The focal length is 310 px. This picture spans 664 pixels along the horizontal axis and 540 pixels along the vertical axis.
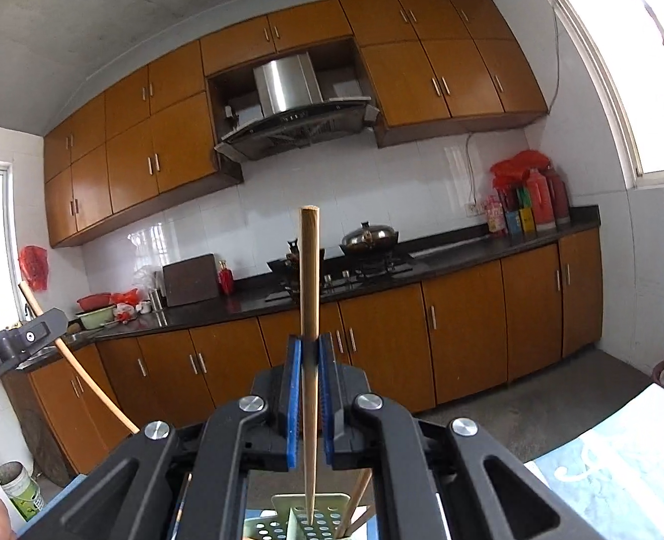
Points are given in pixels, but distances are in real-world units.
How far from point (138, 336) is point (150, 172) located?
3.193 ft

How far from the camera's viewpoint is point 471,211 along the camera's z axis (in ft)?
6.062

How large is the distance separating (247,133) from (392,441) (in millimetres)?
1615

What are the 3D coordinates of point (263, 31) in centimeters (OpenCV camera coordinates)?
(-38.7, -144.7, 140.6)

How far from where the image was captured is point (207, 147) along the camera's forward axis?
151.2 centimetres

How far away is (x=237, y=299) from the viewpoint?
1.690 metres

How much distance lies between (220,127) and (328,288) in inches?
45.07

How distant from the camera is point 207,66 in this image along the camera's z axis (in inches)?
57.06

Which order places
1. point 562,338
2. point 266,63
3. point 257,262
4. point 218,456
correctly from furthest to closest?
point 257,262 > point 266,63 > point 562,338 > point 218,456

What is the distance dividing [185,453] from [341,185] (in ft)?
6.268

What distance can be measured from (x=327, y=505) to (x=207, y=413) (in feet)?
4.988

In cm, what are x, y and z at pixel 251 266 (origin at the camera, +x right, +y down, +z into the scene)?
(-52.3, -2.2, 196.2)

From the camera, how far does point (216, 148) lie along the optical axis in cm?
148.2

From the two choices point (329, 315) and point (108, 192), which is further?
point (108, 192)

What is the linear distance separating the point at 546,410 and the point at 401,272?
3.409 ft

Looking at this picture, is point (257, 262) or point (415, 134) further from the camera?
point (257, 262)

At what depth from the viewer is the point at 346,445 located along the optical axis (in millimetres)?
69

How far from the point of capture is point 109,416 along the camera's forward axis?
1.411m

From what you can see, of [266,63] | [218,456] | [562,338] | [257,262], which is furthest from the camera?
[257,262]

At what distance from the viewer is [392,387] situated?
141.2 cm

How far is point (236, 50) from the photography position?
1.430m

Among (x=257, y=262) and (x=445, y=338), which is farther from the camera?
(x=257, y=262)

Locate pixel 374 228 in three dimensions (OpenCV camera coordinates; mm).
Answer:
(221, -213, 1555)
